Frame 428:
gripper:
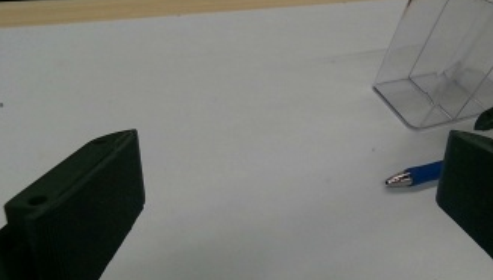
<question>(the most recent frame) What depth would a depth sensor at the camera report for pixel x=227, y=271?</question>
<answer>16.7 cm</answer>
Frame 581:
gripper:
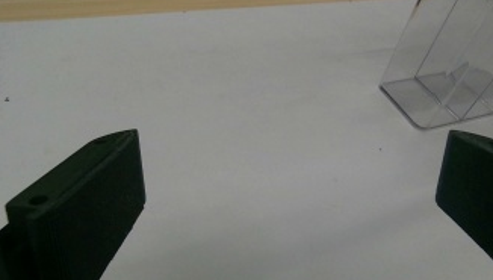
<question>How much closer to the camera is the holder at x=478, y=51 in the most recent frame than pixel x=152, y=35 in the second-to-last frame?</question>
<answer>11.8 cm</answer>
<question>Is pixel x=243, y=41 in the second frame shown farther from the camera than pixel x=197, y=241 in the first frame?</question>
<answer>Yes</answer>
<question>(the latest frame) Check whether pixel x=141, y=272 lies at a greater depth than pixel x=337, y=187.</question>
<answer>No</answer>
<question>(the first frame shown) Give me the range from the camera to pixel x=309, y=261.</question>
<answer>17.2 cm</answer>
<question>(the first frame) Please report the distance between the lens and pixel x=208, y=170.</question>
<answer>20.9 cm</answer>
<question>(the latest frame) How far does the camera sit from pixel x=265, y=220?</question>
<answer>18.6 cm</answer>
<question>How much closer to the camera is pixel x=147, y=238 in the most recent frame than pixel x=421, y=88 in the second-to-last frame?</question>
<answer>6.0 cm</answer>
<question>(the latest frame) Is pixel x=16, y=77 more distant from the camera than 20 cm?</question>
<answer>Yes</answer>
